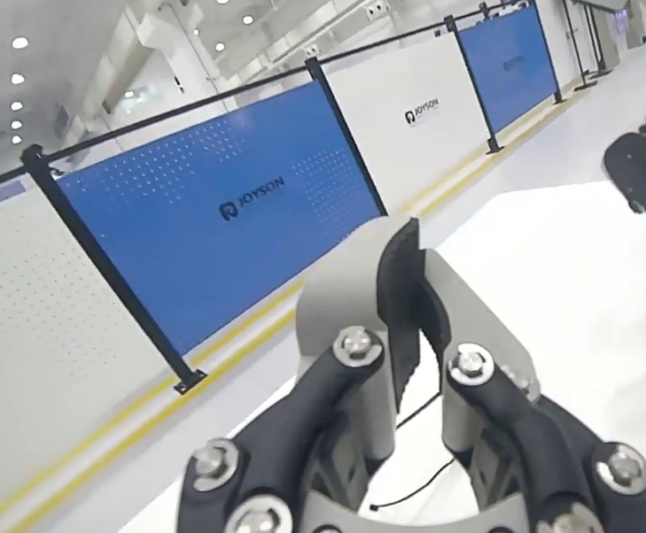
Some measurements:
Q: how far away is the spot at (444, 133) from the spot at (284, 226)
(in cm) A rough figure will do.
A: About 149cm
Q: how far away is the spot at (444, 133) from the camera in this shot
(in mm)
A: About 3056mm
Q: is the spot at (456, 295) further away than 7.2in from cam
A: Nope
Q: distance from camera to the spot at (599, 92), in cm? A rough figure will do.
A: About 324cm
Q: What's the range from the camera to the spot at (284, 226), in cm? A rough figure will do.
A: About 245cm
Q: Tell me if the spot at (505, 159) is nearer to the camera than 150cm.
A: Nope
